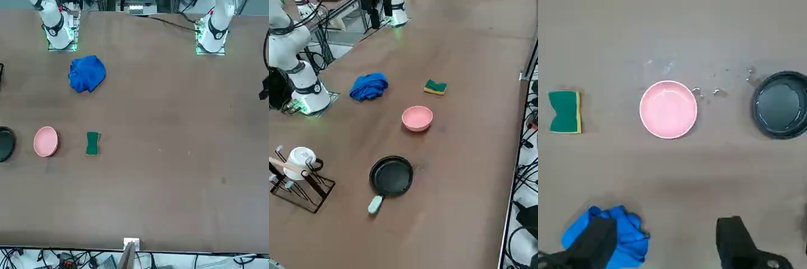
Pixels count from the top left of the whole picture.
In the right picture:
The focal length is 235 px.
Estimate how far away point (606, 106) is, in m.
0.60
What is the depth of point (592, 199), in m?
0.65
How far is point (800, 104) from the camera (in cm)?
59.1
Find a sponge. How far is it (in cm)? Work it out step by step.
Position in the image: (565, 111)
Endpoints: (564, 90), (566, 133)
Size in pixels = √((566 − 564)² + (133 − 90)²) = 43 px
Real size ≈ 10.6 cm
Depth = focal length × real size / size in pixels = 235 × 10.6 / 43 = 57.9 cm
